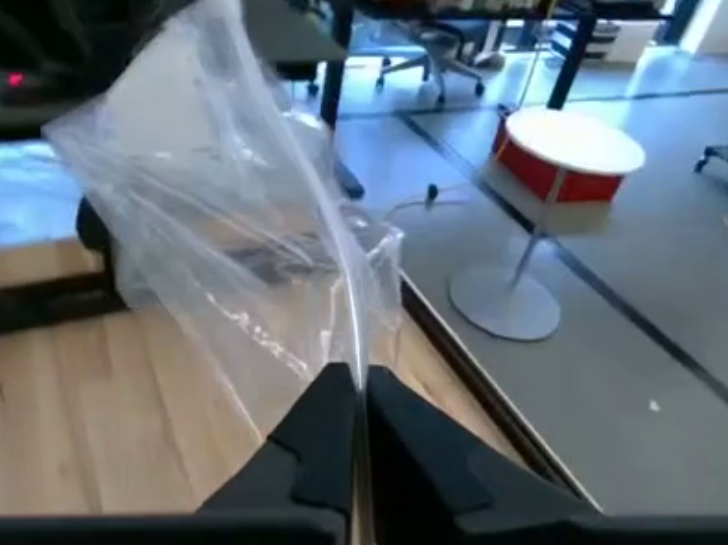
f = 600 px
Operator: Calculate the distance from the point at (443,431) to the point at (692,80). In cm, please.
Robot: around 530.2 cm
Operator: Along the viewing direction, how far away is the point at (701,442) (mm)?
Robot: around 1845 mm
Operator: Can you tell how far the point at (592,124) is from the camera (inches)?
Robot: around 74.6 in
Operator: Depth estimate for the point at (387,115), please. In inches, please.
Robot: around 131.4 in
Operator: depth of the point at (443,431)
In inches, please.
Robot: around 3.1 in
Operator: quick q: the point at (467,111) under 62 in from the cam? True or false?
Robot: false
